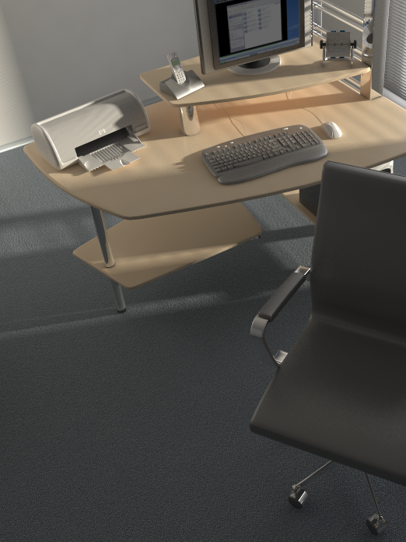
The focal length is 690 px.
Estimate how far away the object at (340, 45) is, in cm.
293.0
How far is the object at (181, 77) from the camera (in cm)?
280.5
